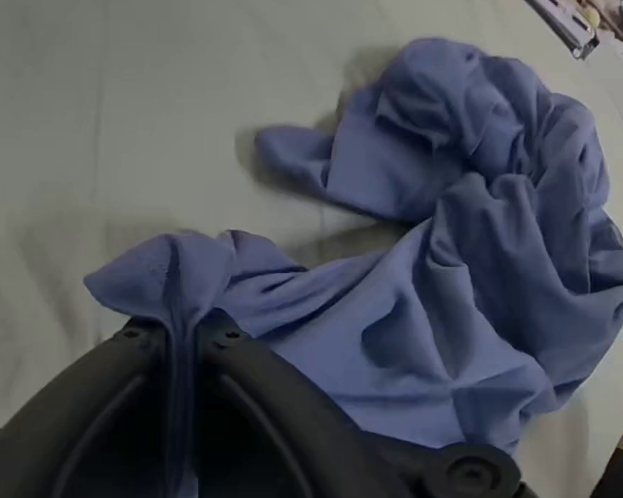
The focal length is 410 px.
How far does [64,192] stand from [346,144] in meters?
0.14

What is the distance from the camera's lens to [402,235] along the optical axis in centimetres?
22.6

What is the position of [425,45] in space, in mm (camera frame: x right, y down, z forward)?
(78, -119, 230)

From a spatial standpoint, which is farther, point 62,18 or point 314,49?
point 314,49

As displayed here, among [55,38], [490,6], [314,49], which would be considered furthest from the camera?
[490,6]

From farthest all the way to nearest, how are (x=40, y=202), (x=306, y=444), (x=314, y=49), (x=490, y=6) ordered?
1. (x=490, y=6)
2. (x=314, y=49)
3. (x=40, y=202)
4. (x=306, y=444)

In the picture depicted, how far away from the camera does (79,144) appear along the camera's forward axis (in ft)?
0.51

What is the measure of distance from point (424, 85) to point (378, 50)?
78 millimetres

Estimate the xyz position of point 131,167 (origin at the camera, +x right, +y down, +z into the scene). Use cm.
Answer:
(-7.9, -3.5, 16.5)

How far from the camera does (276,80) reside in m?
0.22

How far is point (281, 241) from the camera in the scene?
0.620 ft

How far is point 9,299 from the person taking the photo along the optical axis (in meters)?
0.13

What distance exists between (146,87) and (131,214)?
2.80 inches

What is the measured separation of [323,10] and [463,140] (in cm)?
14.1

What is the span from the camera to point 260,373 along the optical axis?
0.08 meters

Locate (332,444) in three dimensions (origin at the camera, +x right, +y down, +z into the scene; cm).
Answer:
(0.5, 3.2, 6.4)

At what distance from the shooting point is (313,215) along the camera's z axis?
201 millimetres

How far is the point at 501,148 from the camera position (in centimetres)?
23.2

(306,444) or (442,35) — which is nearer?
(306,444)

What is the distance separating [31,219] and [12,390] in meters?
0.07

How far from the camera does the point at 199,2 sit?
214 millimetres

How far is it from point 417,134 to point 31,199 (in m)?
0.20
